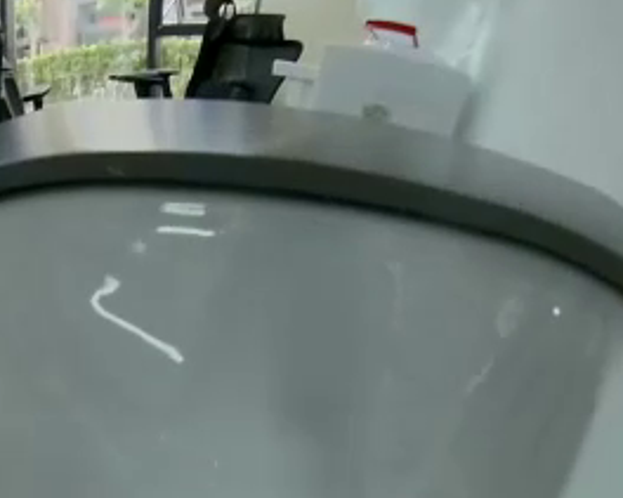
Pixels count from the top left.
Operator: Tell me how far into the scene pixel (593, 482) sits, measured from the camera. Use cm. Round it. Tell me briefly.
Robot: The range from the camera to pixel (593, 482) is 9 cm.
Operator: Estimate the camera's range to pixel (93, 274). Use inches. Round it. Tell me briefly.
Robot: Measured from the camera, pixel (93, 274) is 5 in away.
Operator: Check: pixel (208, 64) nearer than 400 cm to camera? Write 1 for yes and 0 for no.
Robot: 1
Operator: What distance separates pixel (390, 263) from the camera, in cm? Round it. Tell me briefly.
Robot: Pixel (390, 263) has a depth from the camera of 12 cm.
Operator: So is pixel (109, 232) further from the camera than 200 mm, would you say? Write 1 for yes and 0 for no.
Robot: 0
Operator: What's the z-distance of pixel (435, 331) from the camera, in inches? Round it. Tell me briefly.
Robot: Relative to the camera, pixel (435, 331) sits at a depth of 5 in.
